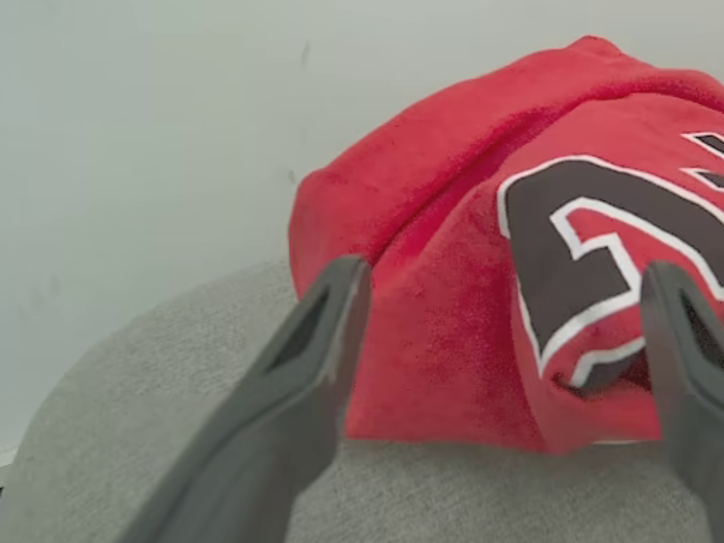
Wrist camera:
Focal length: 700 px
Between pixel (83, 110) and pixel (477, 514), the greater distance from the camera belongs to pixel (83, 110).
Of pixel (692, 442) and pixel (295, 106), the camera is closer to pixel (692, 442).
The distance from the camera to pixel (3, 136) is 48.4 centimetres.
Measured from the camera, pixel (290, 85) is 49.7 centimetres away.
